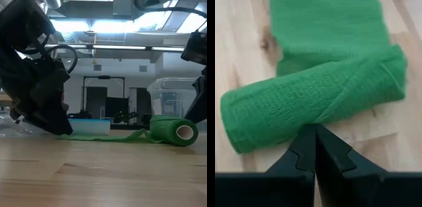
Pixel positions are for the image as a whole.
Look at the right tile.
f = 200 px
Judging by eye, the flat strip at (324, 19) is 0.17 m from the camera.
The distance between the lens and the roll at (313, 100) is 0.12 m.
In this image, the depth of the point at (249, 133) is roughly 0.11 m.
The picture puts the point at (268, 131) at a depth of 0.11 m.
